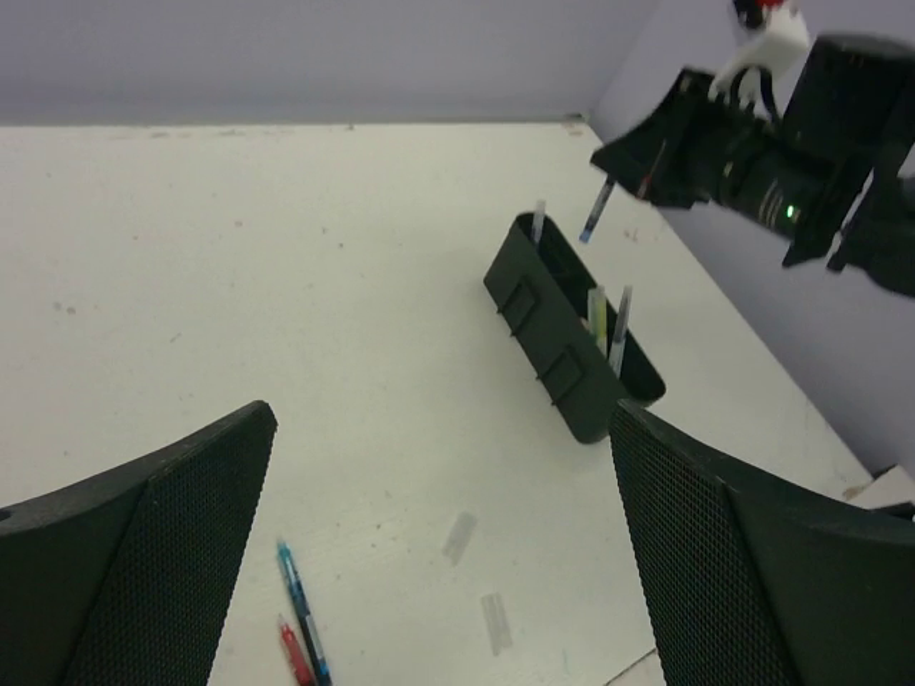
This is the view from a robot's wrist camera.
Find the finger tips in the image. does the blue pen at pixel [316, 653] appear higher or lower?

Lower.

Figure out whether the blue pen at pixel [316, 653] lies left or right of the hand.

Left.

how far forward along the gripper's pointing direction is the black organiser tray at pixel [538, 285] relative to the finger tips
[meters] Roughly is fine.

0.35 meters.

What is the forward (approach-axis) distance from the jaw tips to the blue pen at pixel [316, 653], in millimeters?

18 millimeters.

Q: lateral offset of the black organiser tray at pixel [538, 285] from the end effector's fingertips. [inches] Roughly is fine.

3 inches to the right.

